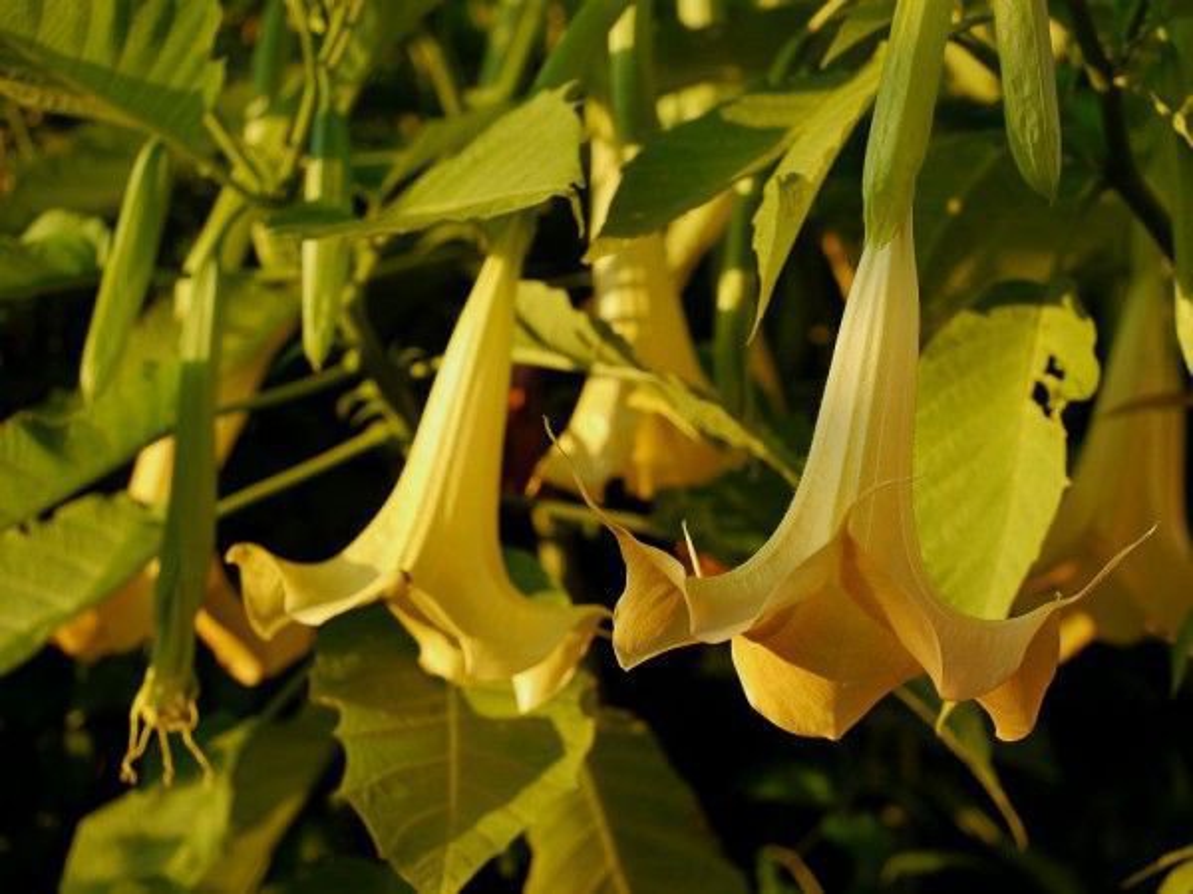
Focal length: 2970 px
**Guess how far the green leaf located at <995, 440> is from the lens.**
47.1in

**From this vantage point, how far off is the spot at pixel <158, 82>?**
45.8in

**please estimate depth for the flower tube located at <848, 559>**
37.7in

